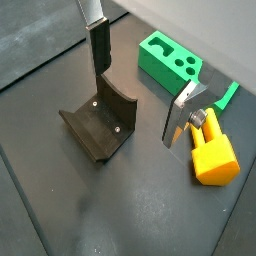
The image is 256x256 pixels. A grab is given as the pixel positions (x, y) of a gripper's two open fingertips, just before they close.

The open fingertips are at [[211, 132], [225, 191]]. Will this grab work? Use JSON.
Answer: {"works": true}

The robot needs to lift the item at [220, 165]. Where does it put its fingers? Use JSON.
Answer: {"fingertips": [[199, 133], [227, 191]]}

